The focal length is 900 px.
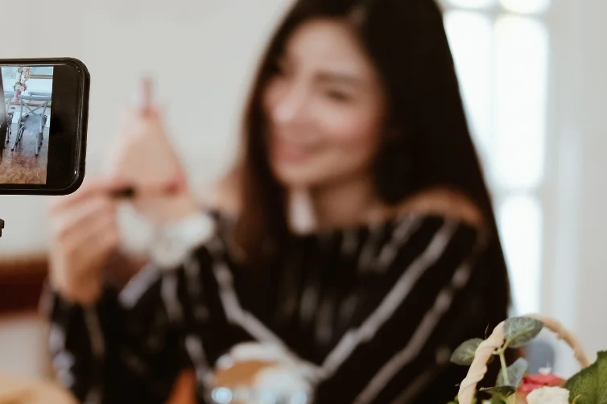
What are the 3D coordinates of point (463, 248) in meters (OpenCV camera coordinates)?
(0.22, 0.06, 1.26)

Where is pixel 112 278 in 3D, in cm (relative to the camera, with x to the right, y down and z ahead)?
(-52, 21, 243)

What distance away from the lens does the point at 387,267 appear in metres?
1.27

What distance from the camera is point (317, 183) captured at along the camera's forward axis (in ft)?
4.64

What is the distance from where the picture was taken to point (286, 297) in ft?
4.80

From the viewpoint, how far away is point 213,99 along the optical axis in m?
2.90

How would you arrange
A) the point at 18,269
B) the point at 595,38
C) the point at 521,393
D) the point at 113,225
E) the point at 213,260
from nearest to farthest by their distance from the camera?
1. the point at 521,393
2. the point at 113,225
3. the point at 213,260
4. the point at 18,269
5. the point at 595,38

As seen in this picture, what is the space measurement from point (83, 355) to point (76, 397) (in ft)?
0.21

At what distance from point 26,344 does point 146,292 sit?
1.31 m

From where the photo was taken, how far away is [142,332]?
4.59 feet

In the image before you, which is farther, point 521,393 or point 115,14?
point 115,14

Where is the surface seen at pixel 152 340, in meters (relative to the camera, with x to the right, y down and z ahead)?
(-0.24, 0.22, 1.41)

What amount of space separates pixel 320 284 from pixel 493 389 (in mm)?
958

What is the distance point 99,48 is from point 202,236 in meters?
1.40

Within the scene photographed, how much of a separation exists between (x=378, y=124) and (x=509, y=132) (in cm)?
262

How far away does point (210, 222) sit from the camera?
1506mm

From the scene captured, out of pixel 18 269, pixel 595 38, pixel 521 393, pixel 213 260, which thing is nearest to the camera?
pixel 521 393

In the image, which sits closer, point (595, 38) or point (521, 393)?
point (521, 393)

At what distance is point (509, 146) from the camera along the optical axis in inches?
150

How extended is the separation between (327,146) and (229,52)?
1626 mm

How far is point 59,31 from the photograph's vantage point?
2596mm

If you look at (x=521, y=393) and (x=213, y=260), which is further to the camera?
(x=213, y=260)

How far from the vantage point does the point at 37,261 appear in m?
2.54
